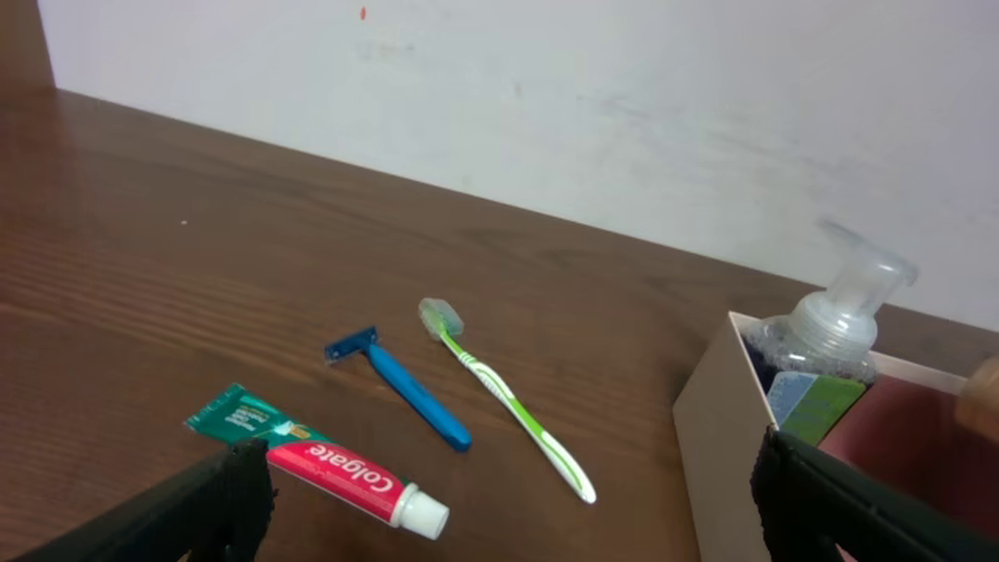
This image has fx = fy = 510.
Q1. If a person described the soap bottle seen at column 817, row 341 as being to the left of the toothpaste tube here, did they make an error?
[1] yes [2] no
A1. 1

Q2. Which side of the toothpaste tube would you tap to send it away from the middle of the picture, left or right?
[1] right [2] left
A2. 1

